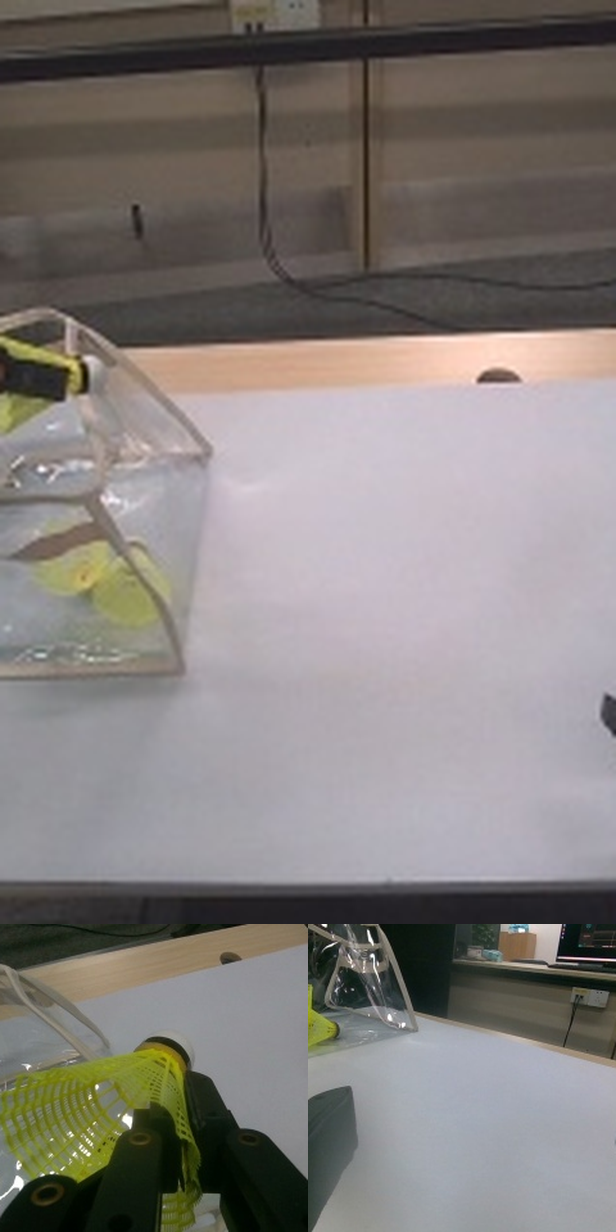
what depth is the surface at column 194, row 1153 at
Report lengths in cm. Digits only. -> 7.9
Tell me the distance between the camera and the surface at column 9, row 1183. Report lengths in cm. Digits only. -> 31.5
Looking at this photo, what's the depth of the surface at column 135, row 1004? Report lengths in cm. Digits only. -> 44.0
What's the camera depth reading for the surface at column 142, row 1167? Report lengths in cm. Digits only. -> 6.3
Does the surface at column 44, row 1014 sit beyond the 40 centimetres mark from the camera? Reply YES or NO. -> NO.
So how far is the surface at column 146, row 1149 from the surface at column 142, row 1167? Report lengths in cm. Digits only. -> 0.7
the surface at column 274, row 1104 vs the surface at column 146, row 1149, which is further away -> surface at column 274, row 1104
